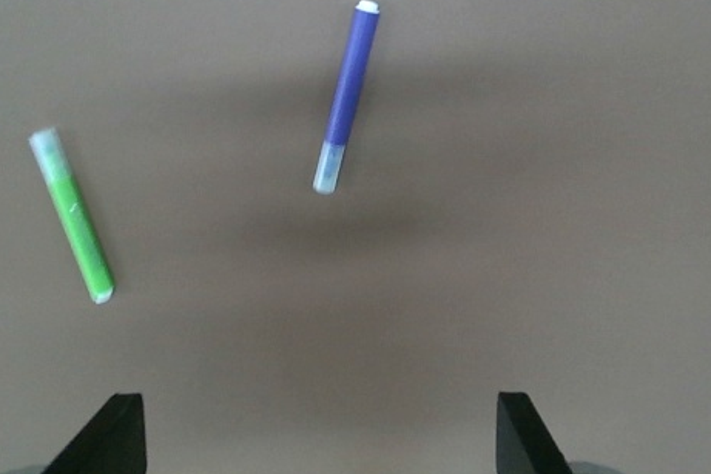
Q1. How far forward is the purple pen at (x=366, y=11), measured from the fingertips along where the gripper points in cm?
A1. 23.1 cm

Q2. Which horizontal and vertical shift centers the end effector on the green pen at (x=43, y=142) in cm?
A2. 21.1 cm left, then 6.7 cm up

Q3. What is the forward (approach-axis) distance from the jaw tips to the green pen at (x=43, y=142) in cm?
A3. 25.8 cm

